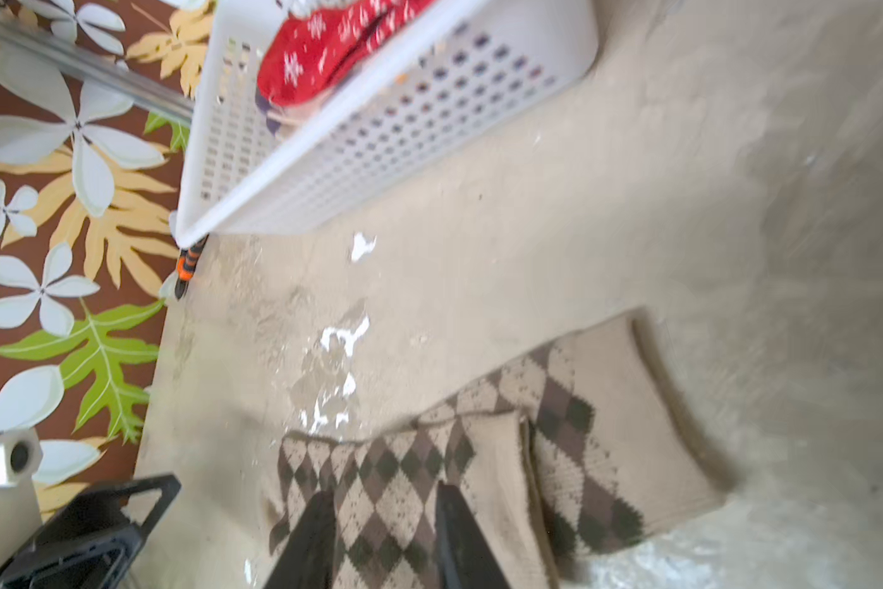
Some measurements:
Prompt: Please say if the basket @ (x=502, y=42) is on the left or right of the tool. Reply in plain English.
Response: To line up with the basket @ (x=502, y=42), the gripper must shift right.

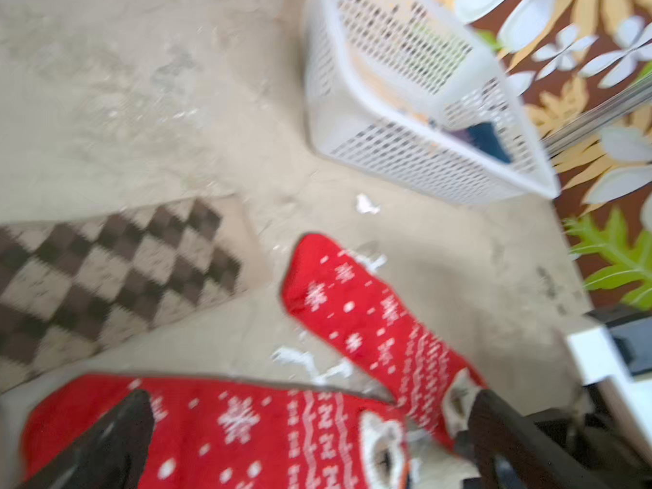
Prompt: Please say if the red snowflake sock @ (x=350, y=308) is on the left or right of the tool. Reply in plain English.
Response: To line up with the red snowflake sock @ (x=350, y=308), the gripper must shift right.

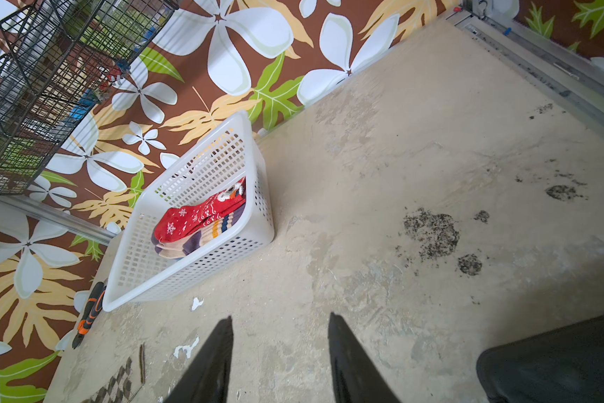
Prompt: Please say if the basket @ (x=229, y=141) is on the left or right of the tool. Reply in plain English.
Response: To line up with the basket @ (x=229, y=141), the gripper must shift left.

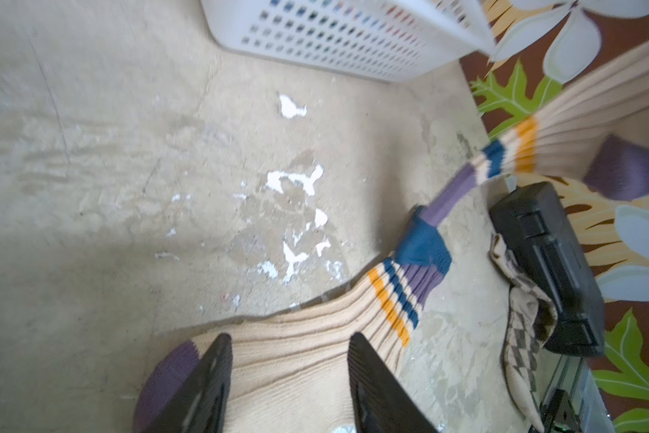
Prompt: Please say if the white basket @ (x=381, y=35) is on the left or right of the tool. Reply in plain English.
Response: To line up with the white basket @ (x=381, y=35), the gripper must shift right.

